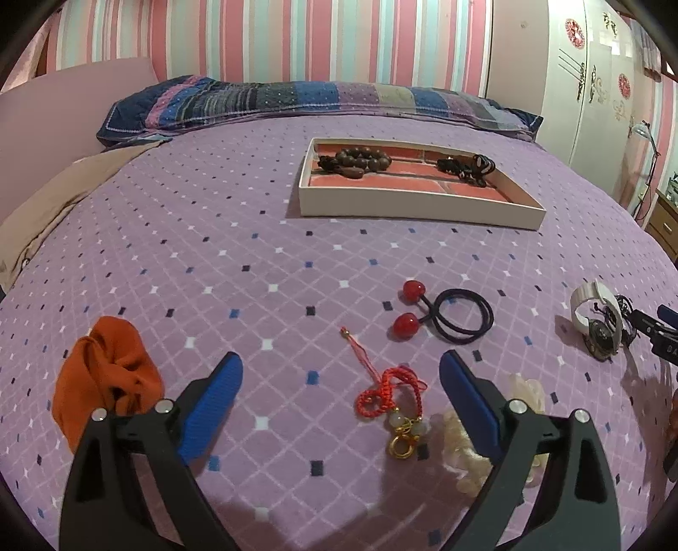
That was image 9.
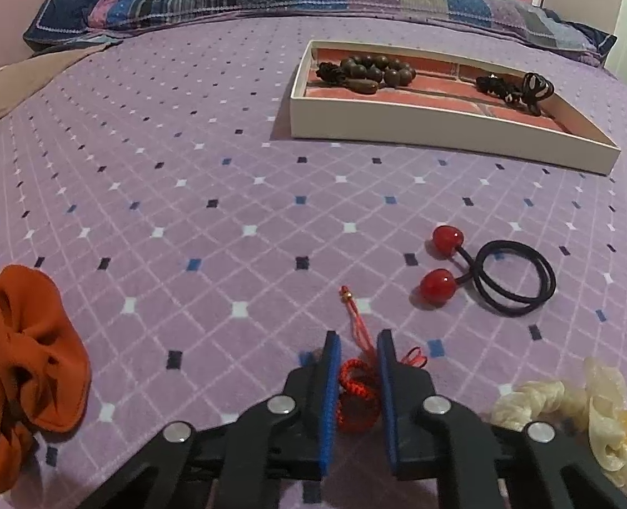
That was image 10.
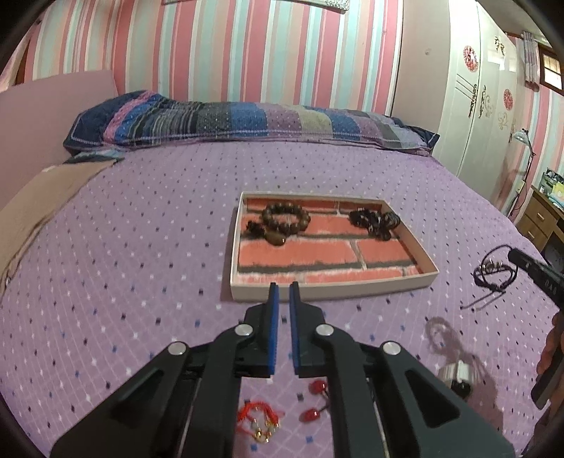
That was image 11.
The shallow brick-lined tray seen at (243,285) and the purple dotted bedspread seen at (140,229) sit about 27 cm from each other.
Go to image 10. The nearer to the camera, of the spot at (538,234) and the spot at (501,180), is the spot at (538,234).
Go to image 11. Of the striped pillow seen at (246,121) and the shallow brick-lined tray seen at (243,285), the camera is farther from the striped pillow.
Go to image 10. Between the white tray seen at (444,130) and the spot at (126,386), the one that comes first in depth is the spot at (126,386).
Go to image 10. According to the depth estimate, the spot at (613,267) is 16 cm from the camera.
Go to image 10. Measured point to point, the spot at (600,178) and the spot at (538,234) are 17 cm apart.
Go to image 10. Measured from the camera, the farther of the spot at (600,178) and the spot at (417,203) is the spot at (600,178).
